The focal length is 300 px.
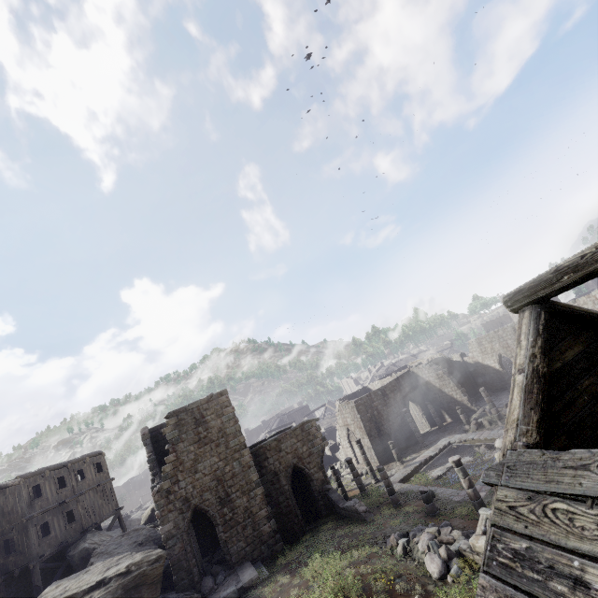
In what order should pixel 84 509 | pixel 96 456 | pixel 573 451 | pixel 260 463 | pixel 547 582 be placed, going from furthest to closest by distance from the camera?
1. pixel 96 456
2. pixel 84 509
3. pixel 260 463
4. pixel 573 451
5. pixel 547 582

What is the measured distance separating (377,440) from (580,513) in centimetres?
3233

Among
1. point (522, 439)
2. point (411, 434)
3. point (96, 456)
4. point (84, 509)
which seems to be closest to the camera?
point (522, 439)

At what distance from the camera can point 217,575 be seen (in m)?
17.2

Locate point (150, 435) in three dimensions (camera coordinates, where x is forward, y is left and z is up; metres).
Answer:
(23.28, 11.53, -10.66)

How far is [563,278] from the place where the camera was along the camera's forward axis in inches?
186

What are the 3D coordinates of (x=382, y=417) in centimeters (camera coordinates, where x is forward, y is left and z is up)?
(3356, -939, -1327)

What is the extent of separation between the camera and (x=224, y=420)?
20.4 m

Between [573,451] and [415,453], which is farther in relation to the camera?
[415,453]

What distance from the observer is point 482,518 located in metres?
11.9

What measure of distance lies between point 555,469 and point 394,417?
3427cm

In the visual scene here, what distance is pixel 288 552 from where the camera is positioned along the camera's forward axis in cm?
1678

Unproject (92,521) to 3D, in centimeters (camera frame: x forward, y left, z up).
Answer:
(2584, 1781, -1926)

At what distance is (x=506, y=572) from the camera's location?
3.00 metres

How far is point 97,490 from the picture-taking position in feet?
91.2

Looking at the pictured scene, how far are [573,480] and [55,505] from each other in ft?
108

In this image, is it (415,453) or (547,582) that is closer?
(547,582)

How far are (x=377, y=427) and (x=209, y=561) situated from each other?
20.3 meters

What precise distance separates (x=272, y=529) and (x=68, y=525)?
57.6ft

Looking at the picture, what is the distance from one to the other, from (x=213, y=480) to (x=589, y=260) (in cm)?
2108

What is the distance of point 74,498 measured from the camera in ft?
82.3

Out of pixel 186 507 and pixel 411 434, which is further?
pixel 411 434

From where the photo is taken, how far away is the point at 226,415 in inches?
812
